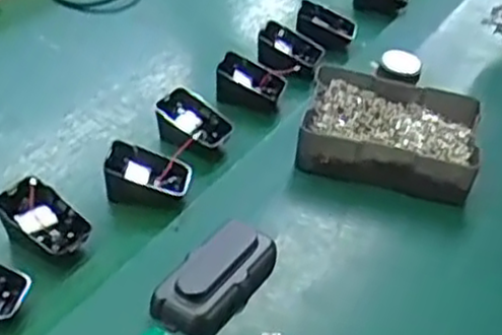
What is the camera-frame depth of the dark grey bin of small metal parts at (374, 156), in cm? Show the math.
Edge pixels: (301, 121), (480, 160)
True size parallel to the image plane ≈ 17.1 cm
Apparent size = √((480 − 301)² + (160 − 121)²) = 183 px
Focal length ≈ 740 px
Depth = focal length × true size / apparent size = 740 × 17.1 / 183 = 69.1 cm
